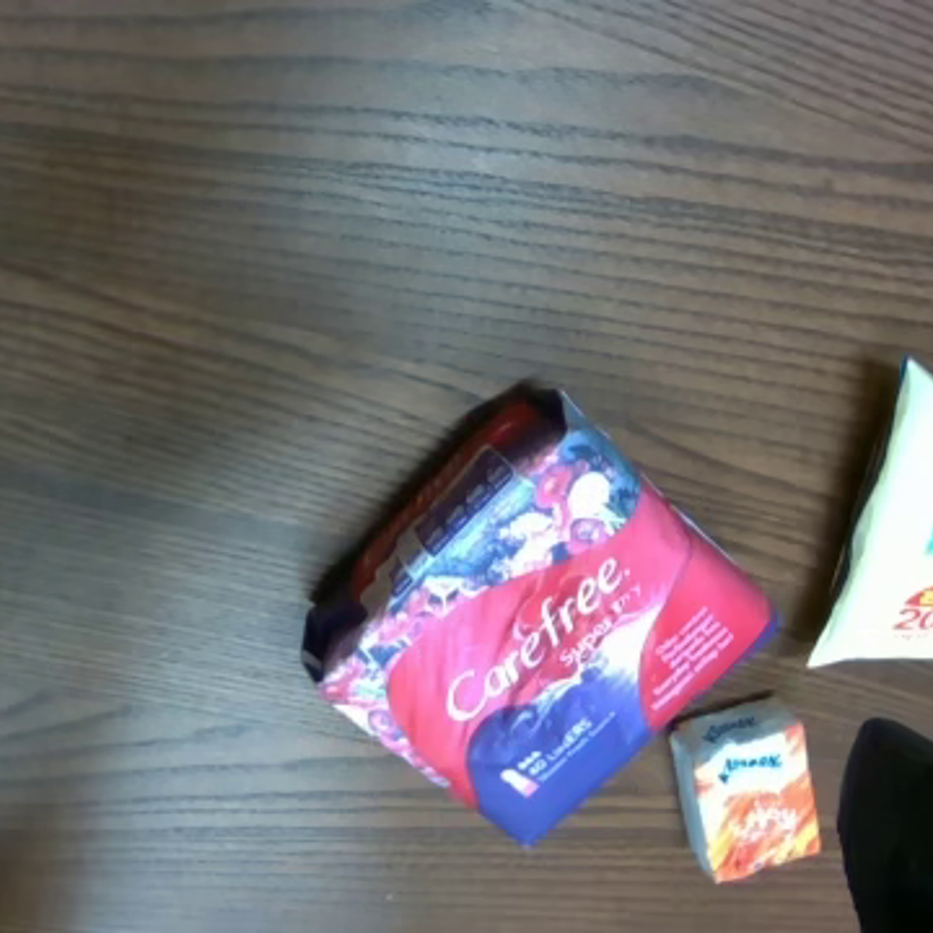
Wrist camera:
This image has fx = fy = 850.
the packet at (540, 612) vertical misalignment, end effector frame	Down by 0.088 meters
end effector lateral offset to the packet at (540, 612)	Right by 0.051 meters
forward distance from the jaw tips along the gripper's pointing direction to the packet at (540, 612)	0.152 meters
